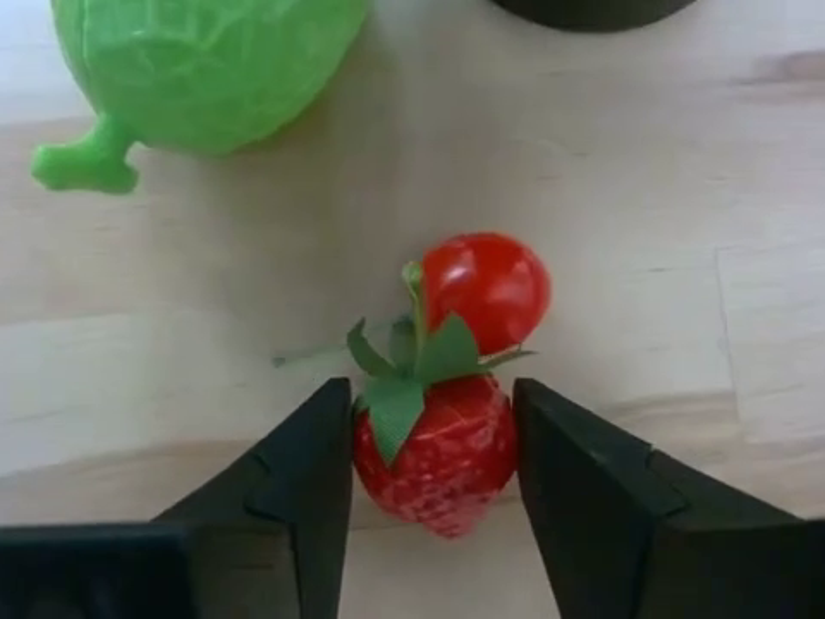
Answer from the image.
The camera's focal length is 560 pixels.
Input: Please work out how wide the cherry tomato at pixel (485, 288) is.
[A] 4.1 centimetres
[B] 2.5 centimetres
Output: [B]
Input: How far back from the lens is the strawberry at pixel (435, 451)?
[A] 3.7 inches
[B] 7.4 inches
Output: [A]
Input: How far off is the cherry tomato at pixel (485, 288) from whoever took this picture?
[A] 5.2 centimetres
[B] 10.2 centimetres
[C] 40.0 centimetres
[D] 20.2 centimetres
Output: [B]
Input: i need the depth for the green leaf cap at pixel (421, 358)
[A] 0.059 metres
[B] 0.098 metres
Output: [B]
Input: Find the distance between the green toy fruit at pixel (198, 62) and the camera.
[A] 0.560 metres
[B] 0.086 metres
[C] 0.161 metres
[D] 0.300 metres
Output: [B]
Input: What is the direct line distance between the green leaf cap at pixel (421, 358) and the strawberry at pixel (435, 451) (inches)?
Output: 0.6 inches
